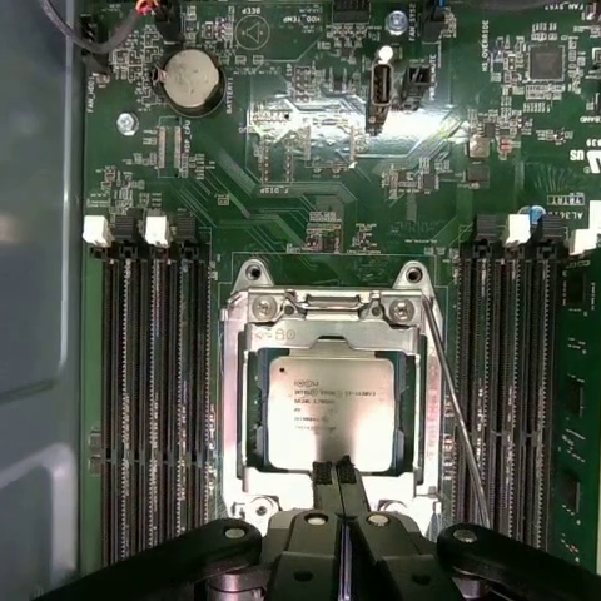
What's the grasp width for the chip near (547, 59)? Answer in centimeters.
1.1
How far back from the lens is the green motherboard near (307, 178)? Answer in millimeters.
173
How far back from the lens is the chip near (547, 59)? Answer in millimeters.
169
